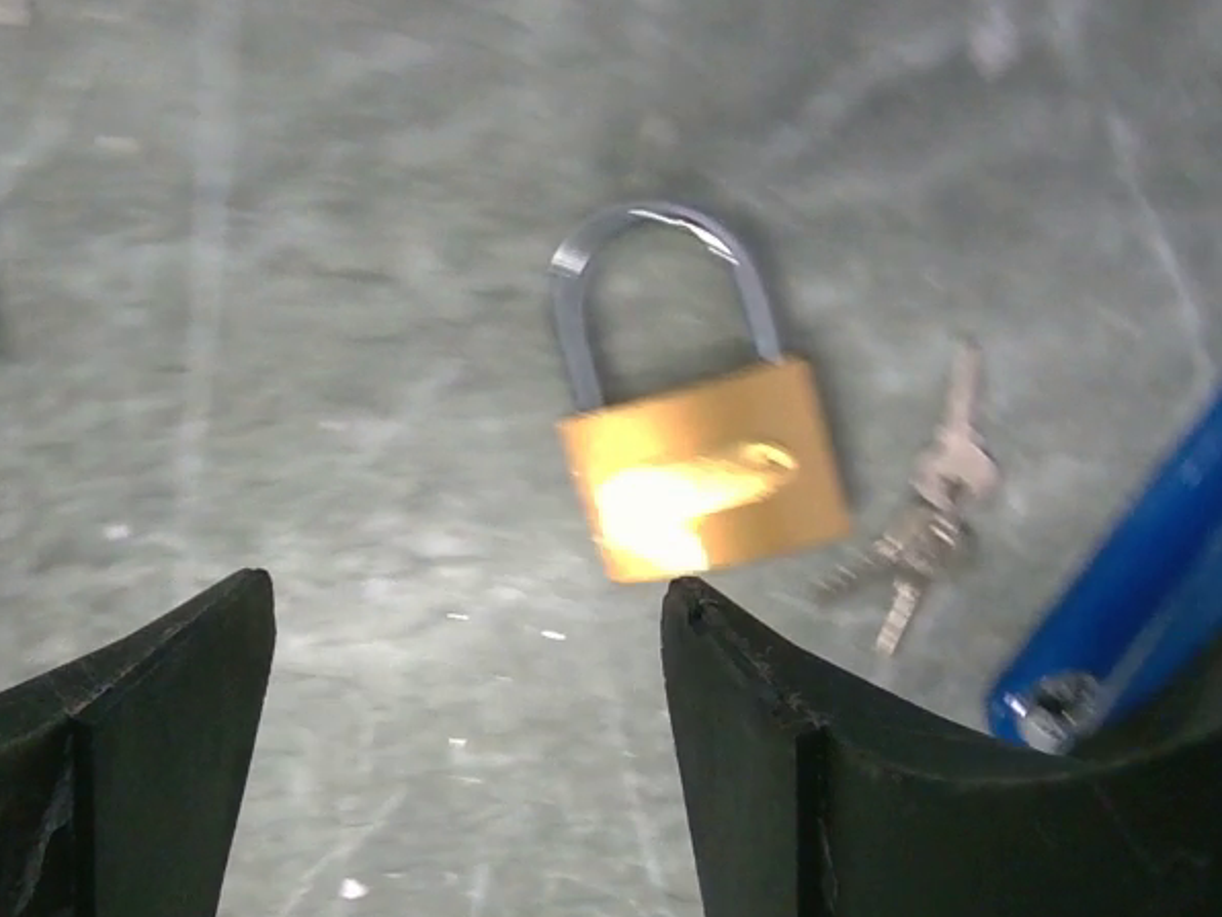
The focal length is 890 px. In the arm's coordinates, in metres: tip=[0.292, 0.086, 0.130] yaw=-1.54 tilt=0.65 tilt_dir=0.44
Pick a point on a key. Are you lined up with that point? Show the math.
Key: pixel (956, 474)
Where the gripper would land if it went straight down: (596, 446)
Offset right in the picture ≈ 0.094 m
Offset up in the picture ≈ -0.006 m
Picture right, in the arm's axes = (cos(yaw), sin(yaw)) = (cos(-1.54), sin(-1.54)) = (0.031, -1.000)
Picture up, in the arm's axes = (-sin(yaw), cos(yaw)) = (1.000, 0.031)
Move = offset right × picture right + offset up × picture up = 0.094 × (0.031, -1.000) + (-0.006) × (1.000, 0.031) = (-0.003, -0.094) m
Goal = tip + move = (0.292, 0.086) + (-0.003, -0.094) = (0.289, -0.008) m
Length of the move = √((-0.003)² + (-0.094)²) = 0.094 m
Lined up (within 0.02 m)? 0.094 ≥ 0.02, so no
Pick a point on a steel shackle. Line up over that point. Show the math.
Steel shackle: pixel (653, 212)
Where the gripper would land if it went straight down: (596, 446)
Offset right in the picture ≈ 0.012 m
Offset up in the picture ≈ 0.062 m
Picture right, in the arm's axes = (cos(yaw), sin(yaw)) = (cos(-1.54), sin(-1.54)) = (0.031, -1.000)
Picture up, in the arm's axes = (-sin(yaw), cos(yaw)) = (1.000, 0.031)
Move = offset right × picture right + offset up × picture up = 0.012 × (0.031, -1.000) + 0.062 × (1.000, 0.031) = (0.062, -0.010) m
Goal = tip + move = (0.292, 0.086) + (0.062, -0.010) = (0.354, 0.076) m
Length of the move = √(0.062² + (-0.010)²) = 0.063 m
Already lined up (within 0.02 m)? 0.063 ≥ 0.02, so no
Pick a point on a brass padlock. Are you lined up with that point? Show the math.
Brass padlock: pixel (702, 462)
Where the gripper would land if it went straight down: (596, 446)
Offset right in the picture ≈ 0.029 m
Offset up in the picture ≈ -0.002 m
Picture right, in the arm's axes = (cos(yaw), sin(yaw)) = (cos(-1.54), sin(-1.54)) = (0.031, -1.000)
Picture up, in the arm's axes = (-sin(yaw), cos(yaw)) = (1.000, 0.031)
Move = offset right × picture right + offset up × picture up = 0.029 × (0.031, -1.000) + (-0.002) × (1.000, 0.031) = (-0.001, -0.029) m
Goal = tip + move = (0.292, 0.086) + (-0.001, -0.029) = (0.291, 0.057) m
Length of the move = √((-0.001)² + (-0.029)²) = 0.029 m
Lined up (within 0.02 m)? 0.029 ≥ 0.02, so no
